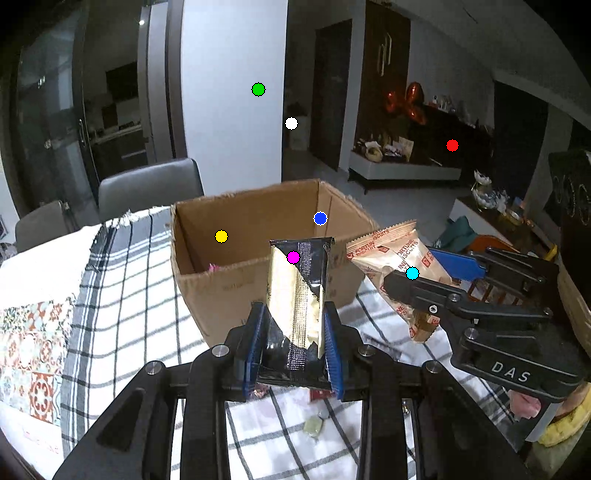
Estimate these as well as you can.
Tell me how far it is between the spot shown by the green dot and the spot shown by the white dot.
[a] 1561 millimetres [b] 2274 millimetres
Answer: b
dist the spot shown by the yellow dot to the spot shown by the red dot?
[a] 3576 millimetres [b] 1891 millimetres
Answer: a
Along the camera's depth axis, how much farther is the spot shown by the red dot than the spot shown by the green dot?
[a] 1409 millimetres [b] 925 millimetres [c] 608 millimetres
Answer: a
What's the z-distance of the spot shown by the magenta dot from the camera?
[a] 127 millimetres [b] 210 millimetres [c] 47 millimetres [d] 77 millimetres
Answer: a
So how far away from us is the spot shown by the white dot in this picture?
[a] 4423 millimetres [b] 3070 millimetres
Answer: b
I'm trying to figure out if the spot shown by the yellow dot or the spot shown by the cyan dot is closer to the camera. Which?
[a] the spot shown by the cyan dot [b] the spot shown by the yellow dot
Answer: a
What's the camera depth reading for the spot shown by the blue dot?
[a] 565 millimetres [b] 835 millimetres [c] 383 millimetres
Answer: c
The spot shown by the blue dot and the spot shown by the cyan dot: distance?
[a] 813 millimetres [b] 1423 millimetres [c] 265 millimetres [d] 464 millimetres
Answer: c
